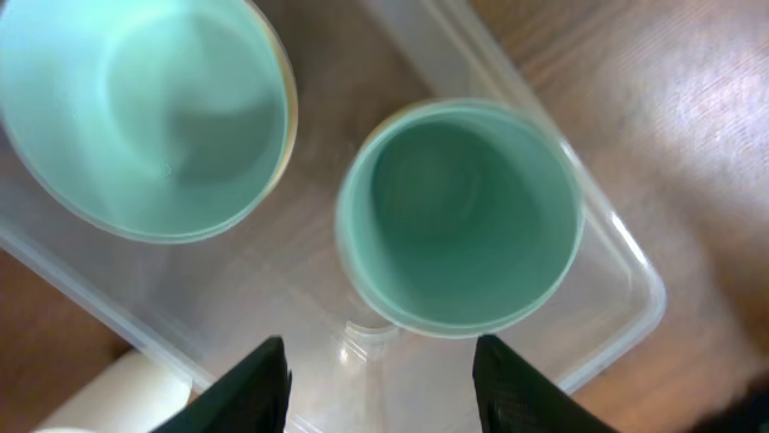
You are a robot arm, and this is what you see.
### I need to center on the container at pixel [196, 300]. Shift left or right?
left

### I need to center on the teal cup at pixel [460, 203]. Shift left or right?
right

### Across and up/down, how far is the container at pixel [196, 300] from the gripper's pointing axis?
0.134 m to the left, 0.101 m down

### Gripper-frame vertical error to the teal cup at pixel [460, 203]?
0.025 m down

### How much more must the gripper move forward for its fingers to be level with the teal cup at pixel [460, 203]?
0.148 m

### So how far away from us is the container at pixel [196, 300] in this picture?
0.275 m

